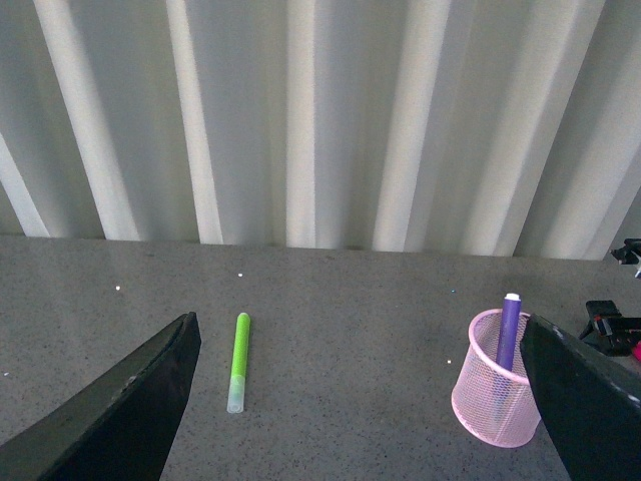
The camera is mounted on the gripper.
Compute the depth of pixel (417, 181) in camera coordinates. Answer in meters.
0.598 m

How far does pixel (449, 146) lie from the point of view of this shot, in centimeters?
59.6 cm

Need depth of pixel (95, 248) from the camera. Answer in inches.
25.3 in

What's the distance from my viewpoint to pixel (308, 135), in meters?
0.559 m

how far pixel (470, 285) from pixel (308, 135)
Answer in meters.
0.326 m

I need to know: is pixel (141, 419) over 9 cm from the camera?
No

